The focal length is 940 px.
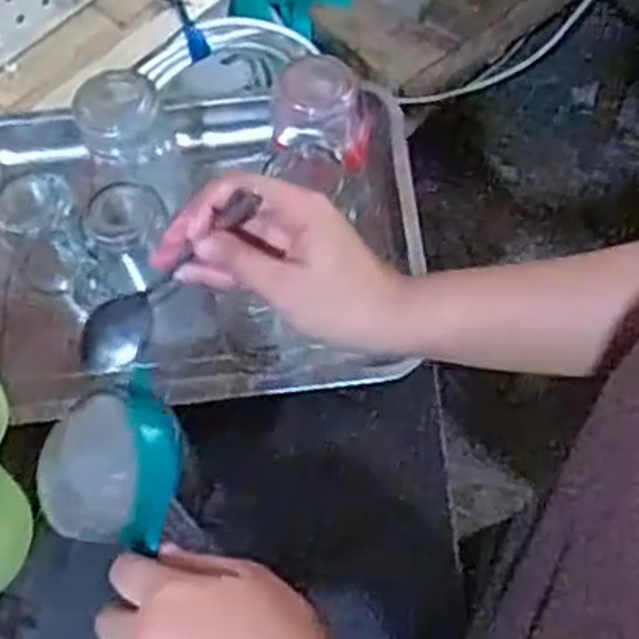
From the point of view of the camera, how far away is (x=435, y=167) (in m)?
1.628

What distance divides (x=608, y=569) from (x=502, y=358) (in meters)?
0.177

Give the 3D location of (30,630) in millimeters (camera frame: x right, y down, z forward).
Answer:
(-194, 207, 681)

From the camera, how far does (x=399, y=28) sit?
1523 mm

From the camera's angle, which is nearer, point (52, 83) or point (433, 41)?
point (52, 83)

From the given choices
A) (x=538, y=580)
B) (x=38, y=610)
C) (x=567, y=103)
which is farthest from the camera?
(x=567, y=103)

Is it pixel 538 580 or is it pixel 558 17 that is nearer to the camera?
pixel 538 580

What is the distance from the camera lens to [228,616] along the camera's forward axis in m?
0.461

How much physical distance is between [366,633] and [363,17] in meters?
1.154

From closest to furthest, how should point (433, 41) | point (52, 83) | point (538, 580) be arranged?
point (538, 580) < point (52, 83) < point (433, 41)

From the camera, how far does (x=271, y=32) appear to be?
1.078m

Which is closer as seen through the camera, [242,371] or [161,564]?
[161,564]

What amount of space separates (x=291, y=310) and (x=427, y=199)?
119.3 cm

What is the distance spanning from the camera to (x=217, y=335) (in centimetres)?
74.6

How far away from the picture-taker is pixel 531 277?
1.651 feet

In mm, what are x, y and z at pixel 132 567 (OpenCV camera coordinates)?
(-92, 122, 495)

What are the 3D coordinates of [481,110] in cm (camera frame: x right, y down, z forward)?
(28.8, -37.1, 162.0)

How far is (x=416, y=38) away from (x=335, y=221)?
111.8cm

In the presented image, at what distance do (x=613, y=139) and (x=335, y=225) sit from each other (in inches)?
49.57

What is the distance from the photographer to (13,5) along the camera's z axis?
3.010 ft

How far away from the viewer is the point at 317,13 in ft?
5.035

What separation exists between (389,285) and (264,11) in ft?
3.842

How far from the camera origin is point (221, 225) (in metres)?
0.499
